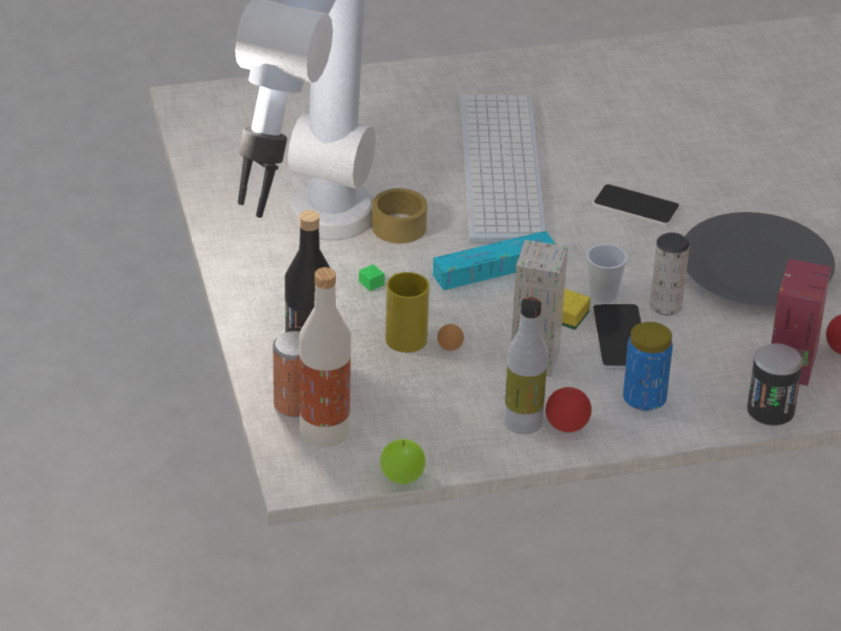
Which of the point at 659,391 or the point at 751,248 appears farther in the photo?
the point at 751,248

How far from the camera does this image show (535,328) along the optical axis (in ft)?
12.092

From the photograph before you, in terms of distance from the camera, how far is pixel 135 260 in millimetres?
5593

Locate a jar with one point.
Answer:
(648, 366)

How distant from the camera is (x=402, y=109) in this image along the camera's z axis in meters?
4.481

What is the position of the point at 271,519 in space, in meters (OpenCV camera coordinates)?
(-0.219, 0.300, 3.652)

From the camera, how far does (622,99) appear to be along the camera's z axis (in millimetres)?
4528

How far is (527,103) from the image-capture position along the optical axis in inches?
176.21

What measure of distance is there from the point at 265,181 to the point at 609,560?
56.70 inches

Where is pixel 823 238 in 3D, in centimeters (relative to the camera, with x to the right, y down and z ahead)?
(68.3, -13.0, 420.8)

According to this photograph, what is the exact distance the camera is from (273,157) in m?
3.763

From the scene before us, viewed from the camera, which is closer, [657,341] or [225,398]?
[657,341]

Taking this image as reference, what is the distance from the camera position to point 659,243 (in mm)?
3962

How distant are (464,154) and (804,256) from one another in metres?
0.628

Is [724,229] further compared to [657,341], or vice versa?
[724,229]

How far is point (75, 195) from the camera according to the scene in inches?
227.64

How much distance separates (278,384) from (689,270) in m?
0.752

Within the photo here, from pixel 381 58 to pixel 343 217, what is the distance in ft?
7.126
